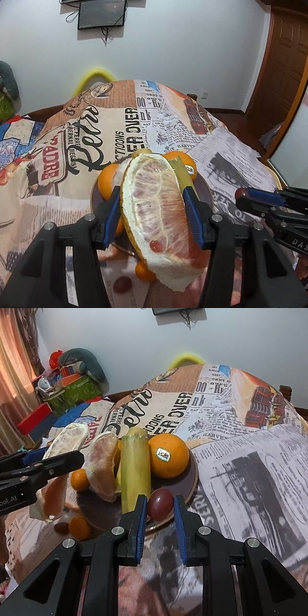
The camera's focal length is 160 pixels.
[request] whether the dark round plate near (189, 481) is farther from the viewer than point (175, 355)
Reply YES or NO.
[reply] NO.
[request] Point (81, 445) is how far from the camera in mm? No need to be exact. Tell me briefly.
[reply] Roughly 158 millimeters from the viewpoint.
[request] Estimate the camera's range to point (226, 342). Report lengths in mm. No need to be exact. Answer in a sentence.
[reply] I'd say 939 millimeters.
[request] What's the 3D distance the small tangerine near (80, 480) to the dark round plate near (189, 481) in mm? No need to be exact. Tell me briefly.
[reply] Straight line: 161 millimeters.
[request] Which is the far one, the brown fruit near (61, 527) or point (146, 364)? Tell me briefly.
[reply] Farther: point (146, 364)
